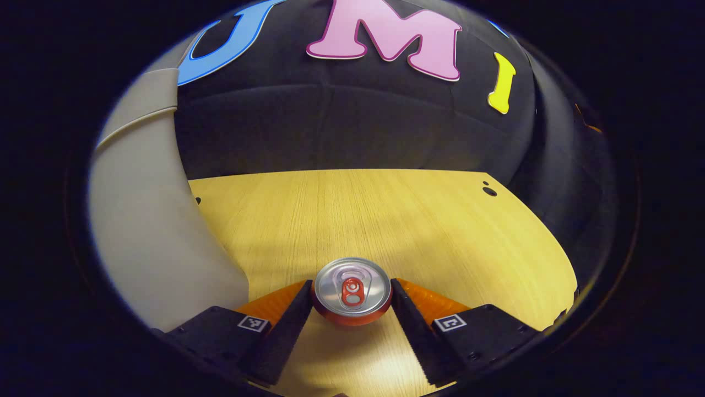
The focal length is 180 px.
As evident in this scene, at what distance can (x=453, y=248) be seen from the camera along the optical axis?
0.890ft

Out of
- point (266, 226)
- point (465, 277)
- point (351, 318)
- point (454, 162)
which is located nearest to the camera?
point (351, 318)

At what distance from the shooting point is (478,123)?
365 mm

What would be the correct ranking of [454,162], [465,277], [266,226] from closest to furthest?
[465,277] → [266,226] → [454,162]

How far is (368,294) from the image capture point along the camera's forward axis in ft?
0.378

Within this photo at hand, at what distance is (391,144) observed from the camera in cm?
41.7

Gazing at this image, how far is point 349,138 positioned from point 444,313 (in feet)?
1.323

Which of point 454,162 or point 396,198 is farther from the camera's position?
point 454,162

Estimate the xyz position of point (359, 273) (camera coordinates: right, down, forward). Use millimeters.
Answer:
(6, 62, 127)

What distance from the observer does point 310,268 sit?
229 millimetres

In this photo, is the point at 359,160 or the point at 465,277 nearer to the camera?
the point at 465,277

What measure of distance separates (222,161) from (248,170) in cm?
8.2

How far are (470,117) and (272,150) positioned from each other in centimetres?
52.9

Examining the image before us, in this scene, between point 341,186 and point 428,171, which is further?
point 428,171

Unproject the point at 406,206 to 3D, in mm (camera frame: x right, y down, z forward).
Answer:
(115, 8, 360)

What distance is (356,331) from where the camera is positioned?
15.1 centimetres

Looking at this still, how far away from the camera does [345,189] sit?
1.289 ft

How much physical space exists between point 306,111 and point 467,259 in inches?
17.86

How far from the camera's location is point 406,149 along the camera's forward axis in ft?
1.425

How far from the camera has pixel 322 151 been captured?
404 mm

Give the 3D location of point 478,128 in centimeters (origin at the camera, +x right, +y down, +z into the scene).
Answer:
(37.2, -25.0, 37.8)

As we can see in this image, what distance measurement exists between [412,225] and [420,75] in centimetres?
37.4

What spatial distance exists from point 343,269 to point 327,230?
16.9 centimetres
